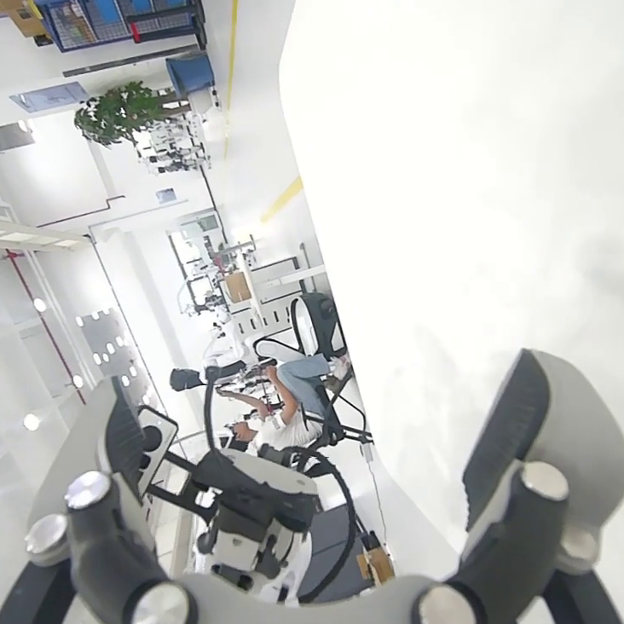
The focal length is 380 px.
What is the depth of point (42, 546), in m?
0.075
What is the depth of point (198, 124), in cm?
551.5
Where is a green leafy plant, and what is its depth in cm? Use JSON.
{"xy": [124, 109], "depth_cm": 483.3}
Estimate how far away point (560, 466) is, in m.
0.075
